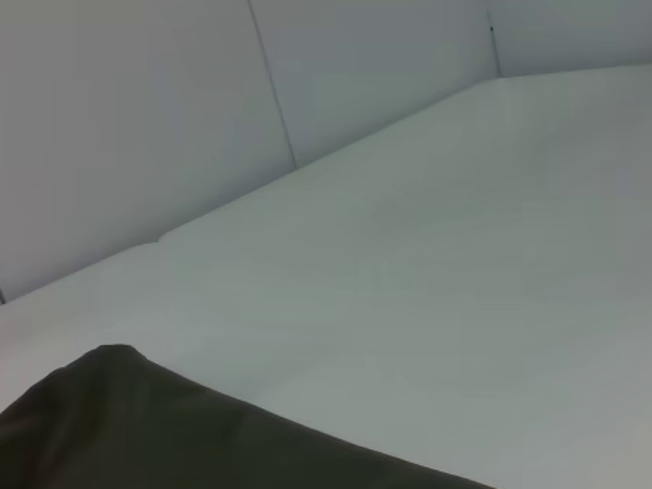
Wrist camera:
Would point (364, 300) be farther from the viewpoint than point (373, 448)? True or false?
Answer:
true
does point (344, 46) sit closer to the lens than point (432, 482) does
True or false?
Answer:
false
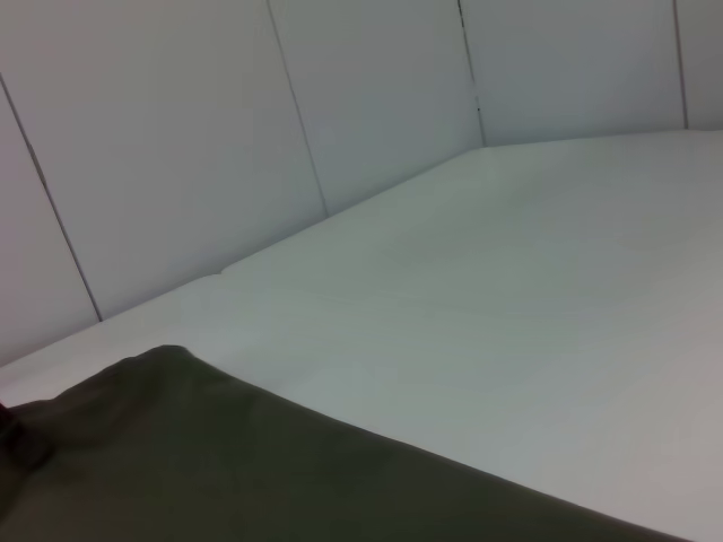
Would the table near (510, 316) be farther from the viewpoint than the shirt near (225, 463)? True or false?
Answer:
true
does point (499, 466) sit closer to the lens than point (349, 166) does
True or false?
Answer:
true
